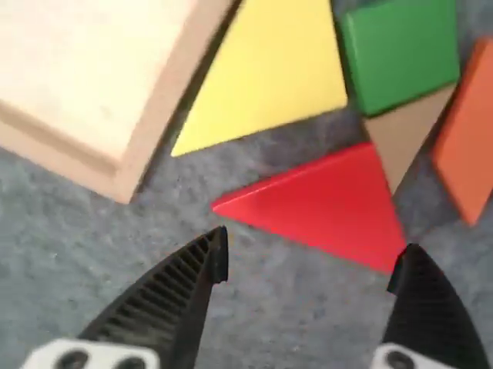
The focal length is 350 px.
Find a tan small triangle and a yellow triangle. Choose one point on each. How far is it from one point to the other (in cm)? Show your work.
Tan small triangle: at (399, 131), depth ≈ 13.1 cm
Yellow triangle: at (274, 74), depth ≈ 12.1 cm
Difference across the image ≈ 5.1 cm
Depth difference = 13.1 - 12.1 = 1.0 cm
Distance = √(difference across the image² + depth difference²) = √(5.1² + 1.0²) = 5.2 cm
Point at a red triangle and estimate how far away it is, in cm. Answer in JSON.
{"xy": [331, 205], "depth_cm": 13.9}
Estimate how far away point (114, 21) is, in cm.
12.1
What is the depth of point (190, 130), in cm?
12.9
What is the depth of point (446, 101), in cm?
12.7
